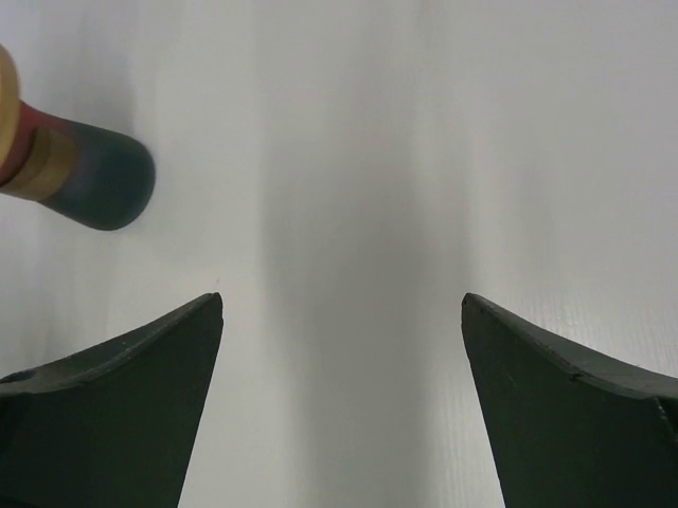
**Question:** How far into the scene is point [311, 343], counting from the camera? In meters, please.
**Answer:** 0.307

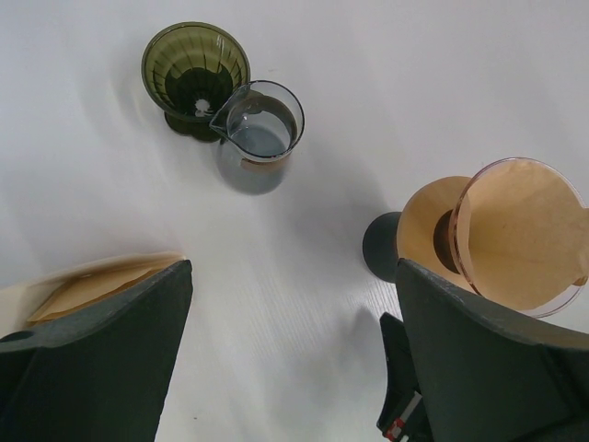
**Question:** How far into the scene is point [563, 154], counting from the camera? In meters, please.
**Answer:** 0.527

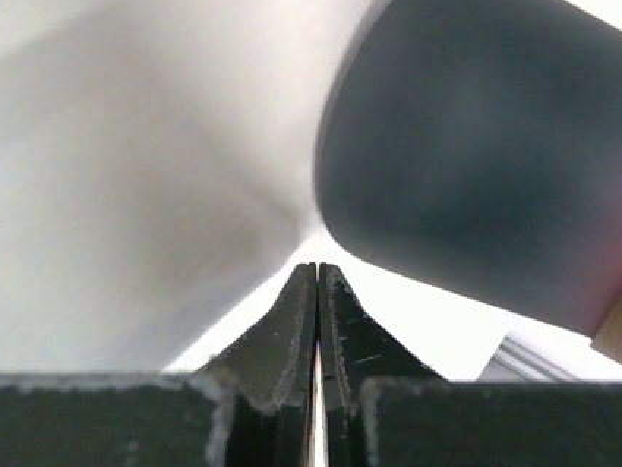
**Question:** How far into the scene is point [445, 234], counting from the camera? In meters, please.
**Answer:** 0.129

